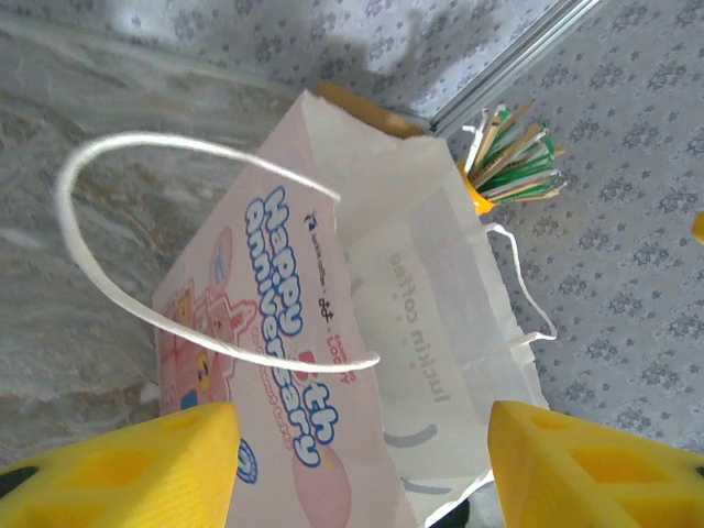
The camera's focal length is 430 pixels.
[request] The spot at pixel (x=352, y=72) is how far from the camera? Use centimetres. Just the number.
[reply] 73
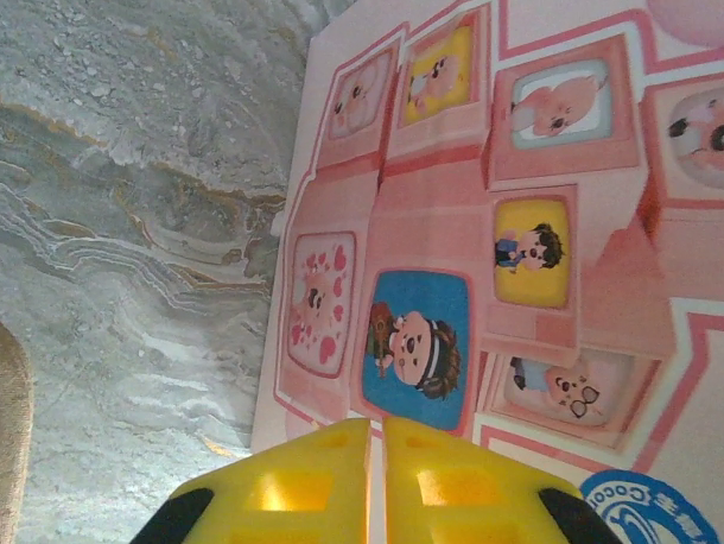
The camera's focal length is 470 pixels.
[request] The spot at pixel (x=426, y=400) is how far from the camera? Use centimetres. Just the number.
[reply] 14
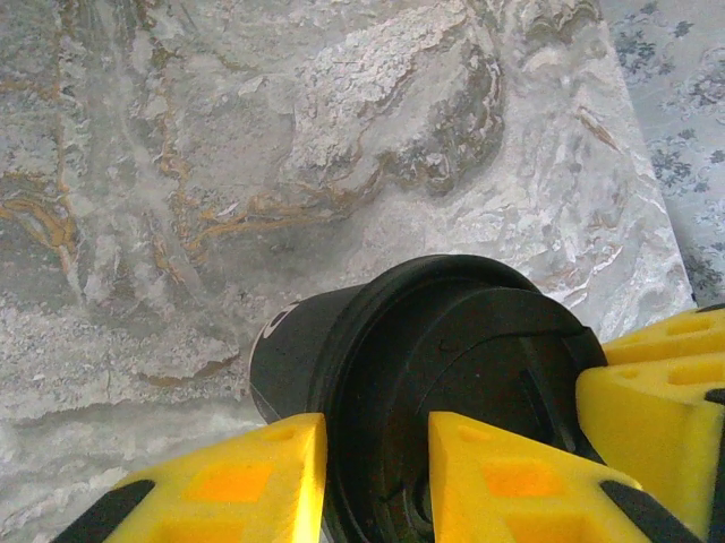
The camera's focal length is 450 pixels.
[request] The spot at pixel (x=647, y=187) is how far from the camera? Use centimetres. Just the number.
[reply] 36
